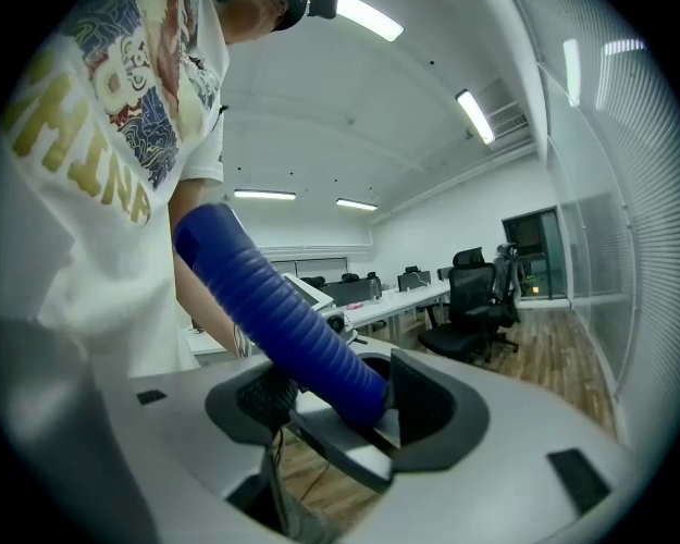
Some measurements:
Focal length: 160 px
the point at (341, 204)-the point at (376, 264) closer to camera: point at (341, 204)
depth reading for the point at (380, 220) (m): 5.20
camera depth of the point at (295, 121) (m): 1.96
